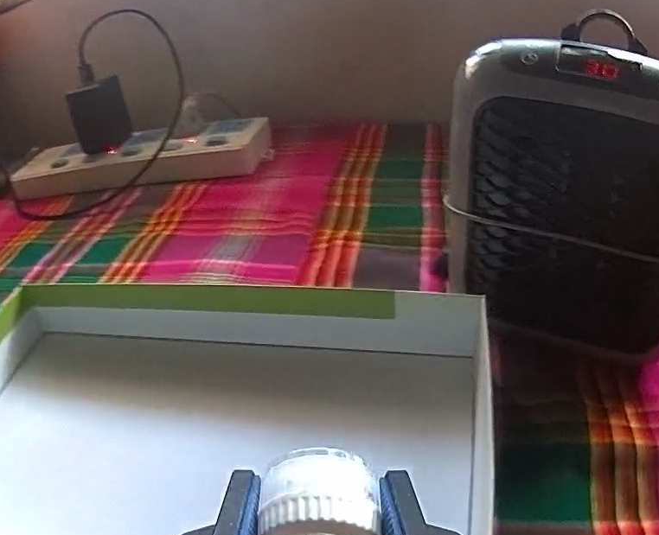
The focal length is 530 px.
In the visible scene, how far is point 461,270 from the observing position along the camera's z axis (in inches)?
9.05

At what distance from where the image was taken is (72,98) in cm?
42.8

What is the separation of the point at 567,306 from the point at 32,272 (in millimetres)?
342

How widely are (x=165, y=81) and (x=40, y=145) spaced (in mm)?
201

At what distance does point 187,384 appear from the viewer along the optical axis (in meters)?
0.233

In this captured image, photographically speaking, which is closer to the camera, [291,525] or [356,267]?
[291,525]

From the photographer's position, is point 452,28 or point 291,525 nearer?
point 291,525

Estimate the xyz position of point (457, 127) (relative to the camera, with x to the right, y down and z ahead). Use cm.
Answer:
(5.2, -5.8, 20.9)

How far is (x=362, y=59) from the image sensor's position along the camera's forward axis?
47.5 cm

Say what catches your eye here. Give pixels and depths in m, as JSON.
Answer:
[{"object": "small white-capped jar", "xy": [317, 516], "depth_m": 0.092}, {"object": "small black heater", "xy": [586, 205], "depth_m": 0.185}]

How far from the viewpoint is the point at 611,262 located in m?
0.188

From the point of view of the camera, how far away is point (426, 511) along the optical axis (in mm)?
170

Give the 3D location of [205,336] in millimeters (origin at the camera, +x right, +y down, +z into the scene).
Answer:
(-60, 33, 252)

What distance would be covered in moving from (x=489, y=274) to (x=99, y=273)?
24.1 cm

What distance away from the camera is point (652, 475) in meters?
0.169

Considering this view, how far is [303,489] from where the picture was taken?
9.9cm

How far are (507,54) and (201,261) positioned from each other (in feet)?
0.704

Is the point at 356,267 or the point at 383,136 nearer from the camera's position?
the point at 356,267
